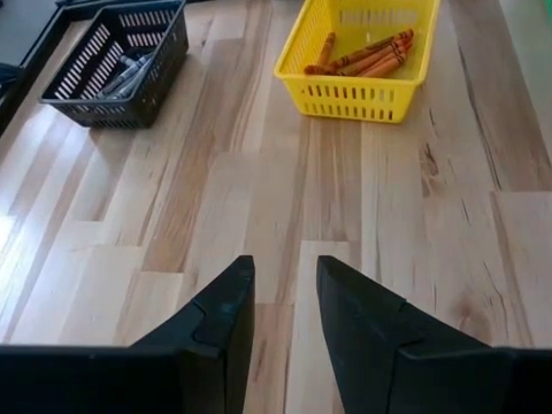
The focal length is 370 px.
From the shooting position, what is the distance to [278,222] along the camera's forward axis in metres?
0.292

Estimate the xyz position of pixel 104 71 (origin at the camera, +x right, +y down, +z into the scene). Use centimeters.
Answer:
(-19.9, -15.6, 42.0)

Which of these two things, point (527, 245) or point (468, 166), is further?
point (468, 166)

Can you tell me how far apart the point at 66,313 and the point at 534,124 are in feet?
1.294

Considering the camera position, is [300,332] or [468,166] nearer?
[300,332]

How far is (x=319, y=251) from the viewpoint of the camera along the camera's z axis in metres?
0.274

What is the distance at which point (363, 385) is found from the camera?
0.241 ft

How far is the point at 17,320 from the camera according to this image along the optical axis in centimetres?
28.8

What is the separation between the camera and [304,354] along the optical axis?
0.782 feet

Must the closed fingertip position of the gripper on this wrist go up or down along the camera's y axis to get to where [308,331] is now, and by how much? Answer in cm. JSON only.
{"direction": "down", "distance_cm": 6.2}

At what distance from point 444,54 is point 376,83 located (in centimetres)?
12.7

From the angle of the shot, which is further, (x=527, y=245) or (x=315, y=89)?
(x=315, y=89)

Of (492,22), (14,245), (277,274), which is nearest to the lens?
(277,274)

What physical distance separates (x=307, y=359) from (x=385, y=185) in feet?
0.465

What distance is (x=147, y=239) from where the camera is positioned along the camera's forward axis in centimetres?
30.6

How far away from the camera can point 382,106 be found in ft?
0.984

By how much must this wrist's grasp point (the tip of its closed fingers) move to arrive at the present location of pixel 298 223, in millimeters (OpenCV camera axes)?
(13, -7, 179)

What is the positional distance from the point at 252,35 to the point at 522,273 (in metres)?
0.355

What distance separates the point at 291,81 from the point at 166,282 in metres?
0.187

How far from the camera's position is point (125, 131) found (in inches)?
15.01

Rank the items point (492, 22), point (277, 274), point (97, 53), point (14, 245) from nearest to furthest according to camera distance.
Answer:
1. point (277, 274)
2. point (14, 245)
3. point (492, 22)
4. point (97, 53)

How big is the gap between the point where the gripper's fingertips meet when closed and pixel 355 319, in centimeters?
3.6

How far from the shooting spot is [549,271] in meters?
0.239

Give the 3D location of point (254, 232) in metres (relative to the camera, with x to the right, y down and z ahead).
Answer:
(-0.017, 0.020, 0.291)

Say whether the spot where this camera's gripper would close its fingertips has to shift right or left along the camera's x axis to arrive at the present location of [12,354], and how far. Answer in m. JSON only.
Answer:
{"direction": "left", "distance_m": 0.028}

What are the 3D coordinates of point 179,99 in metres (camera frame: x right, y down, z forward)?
(-0.103, -0.114, 0.392)

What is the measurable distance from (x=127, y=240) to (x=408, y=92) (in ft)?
0.825
